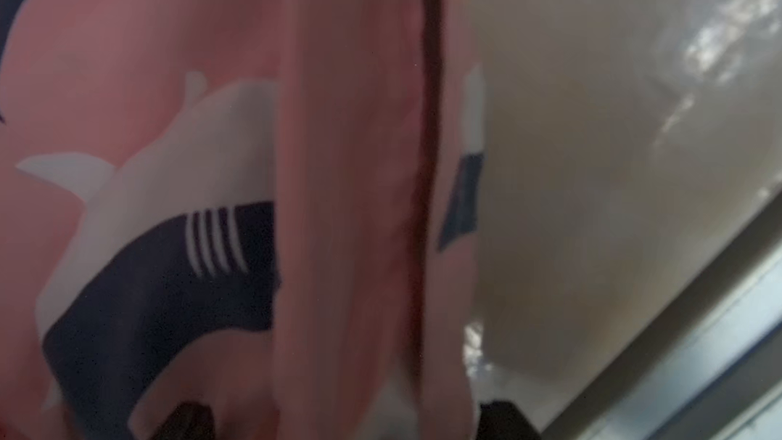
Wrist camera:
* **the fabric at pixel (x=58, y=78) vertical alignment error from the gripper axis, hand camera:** up: 52 millimeters
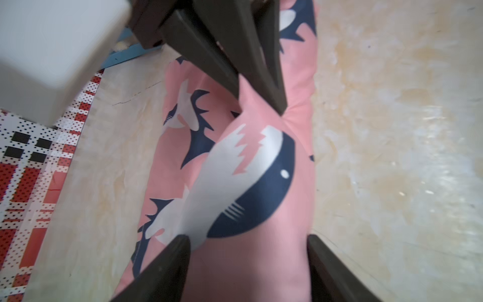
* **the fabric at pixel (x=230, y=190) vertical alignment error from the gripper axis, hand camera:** up: 31 millimeters
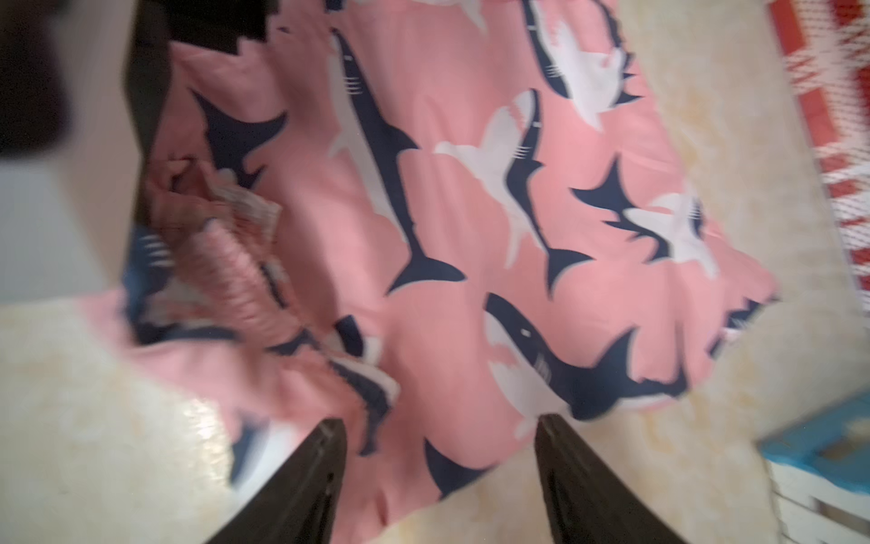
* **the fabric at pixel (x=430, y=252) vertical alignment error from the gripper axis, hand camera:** up: 8 millimeters
